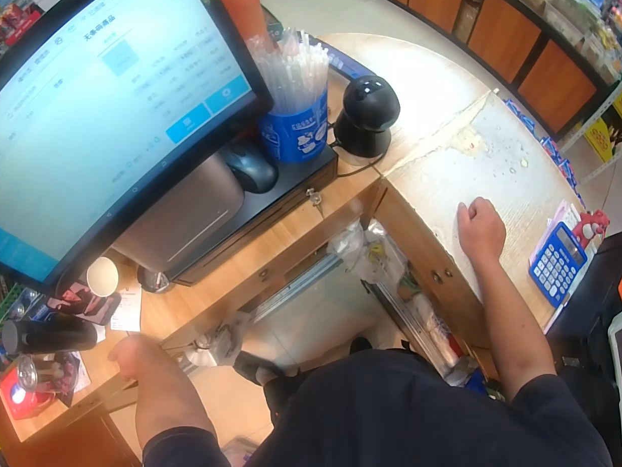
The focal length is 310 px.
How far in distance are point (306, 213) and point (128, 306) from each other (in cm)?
40.3

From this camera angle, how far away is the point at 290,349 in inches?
52.65

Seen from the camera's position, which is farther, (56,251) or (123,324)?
(123,324)

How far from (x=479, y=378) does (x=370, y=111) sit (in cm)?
88.1

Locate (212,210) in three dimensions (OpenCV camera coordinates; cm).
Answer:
(-14.4, -3.6, 44.0)

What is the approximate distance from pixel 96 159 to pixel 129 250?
184mm

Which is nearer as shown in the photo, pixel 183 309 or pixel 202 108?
pixel 202 108

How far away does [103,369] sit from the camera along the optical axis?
0.49 m

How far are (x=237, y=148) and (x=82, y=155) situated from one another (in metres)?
0.29

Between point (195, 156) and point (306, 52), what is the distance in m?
0.19

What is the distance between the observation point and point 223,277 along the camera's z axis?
54.0cm

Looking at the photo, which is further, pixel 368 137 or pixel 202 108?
pixel 368 137

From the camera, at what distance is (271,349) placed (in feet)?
4.34

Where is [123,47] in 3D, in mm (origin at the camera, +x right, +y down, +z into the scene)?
(-151, -168, 195)

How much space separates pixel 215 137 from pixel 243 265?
0.28 m

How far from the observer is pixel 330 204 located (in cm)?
58.1

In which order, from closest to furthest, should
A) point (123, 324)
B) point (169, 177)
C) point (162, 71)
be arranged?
point (162, 71) < point (169, 177) < point (123, 324)

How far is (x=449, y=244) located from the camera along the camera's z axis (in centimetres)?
55.4

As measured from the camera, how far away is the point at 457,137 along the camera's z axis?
2.002ft

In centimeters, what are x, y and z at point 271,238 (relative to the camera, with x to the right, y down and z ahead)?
(-7.2, 0.8, 56.4)

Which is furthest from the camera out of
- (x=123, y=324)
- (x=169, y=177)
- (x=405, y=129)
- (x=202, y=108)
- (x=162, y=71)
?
(x=405, y=129)

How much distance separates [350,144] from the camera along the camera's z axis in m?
0.54

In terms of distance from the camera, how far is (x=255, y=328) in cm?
131.7
